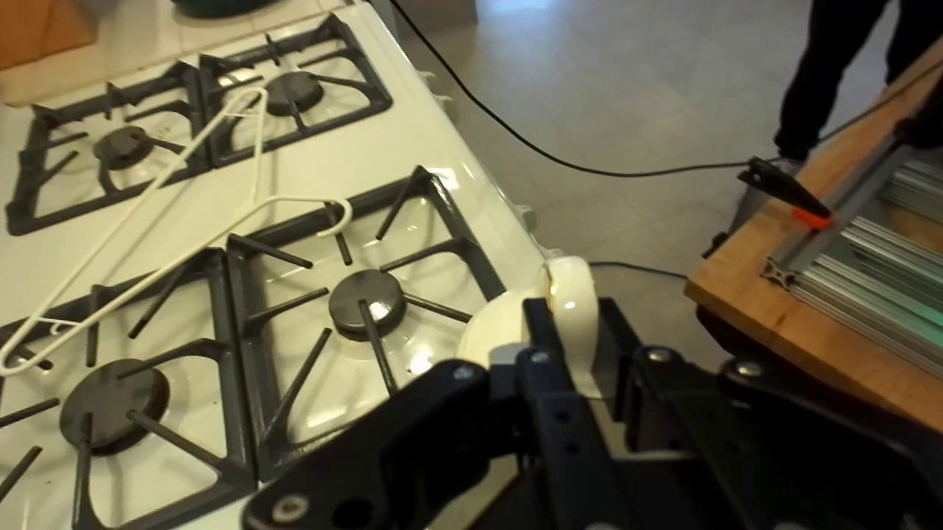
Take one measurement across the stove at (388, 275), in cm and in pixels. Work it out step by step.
True span ≈ 23.8 cm
Opposite edges: (244, 362), (469, 228)
Apparent span = √((469 − 244)² + (362 − 228)²) = 262 px
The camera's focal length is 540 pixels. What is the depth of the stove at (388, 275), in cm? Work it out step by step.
Distance from the camera = focal length × true span ÷ apparent span = 540 × 23.8 ÷ 262 = 49.1 cm
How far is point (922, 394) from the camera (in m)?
0.487
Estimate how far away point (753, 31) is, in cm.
249.3
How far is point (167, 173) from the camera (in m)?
0.674
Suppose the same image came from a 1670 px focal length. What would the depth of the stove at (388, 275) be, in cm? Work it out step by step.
Distance from the camera = focal length × true span ÷ apparent span = 1670 × 23.8 ÷ 262 = 151.7 cm
